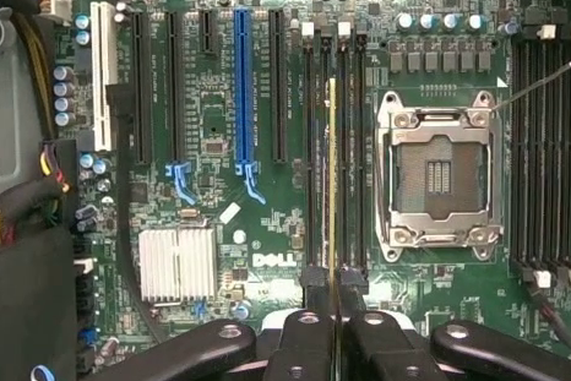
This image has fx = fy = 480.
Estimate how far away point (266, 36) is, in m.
0.289
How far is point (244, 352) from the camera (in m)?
0.096
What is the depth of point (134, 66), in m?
0.284
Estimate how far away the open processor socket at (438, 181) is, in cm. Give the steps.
Real size: about 8.3 cm
Edges: (437, 108), (439, 247)
Size in the image = sqrt((439 - 437)^2 + (247 - 108)^2) = 139 px
Depth = focal length * real size / size in the image = 480 * 8.3 / 139 = 28.7 cm
